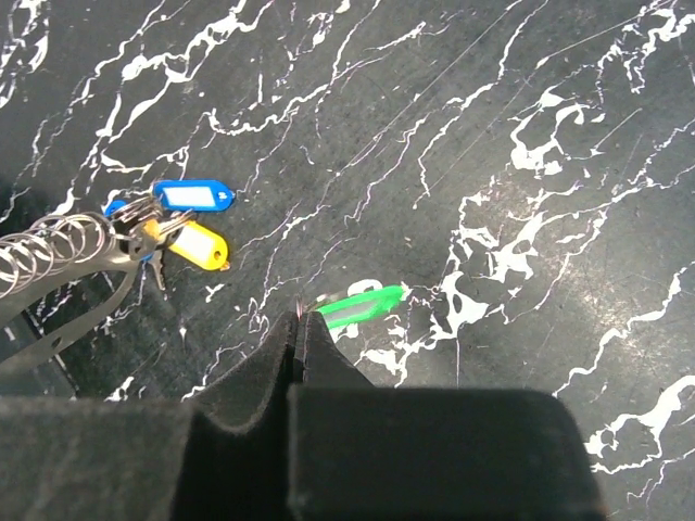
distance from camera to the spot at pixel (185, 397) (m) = 0.297
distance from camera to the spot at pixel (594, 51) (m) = 0.232
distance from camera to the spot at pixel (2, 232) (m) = 0.342
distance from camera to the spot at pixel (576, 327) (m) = 0.234
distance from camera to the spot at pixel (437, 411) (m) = 0.033
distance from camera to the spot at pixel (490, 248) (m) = 0.246
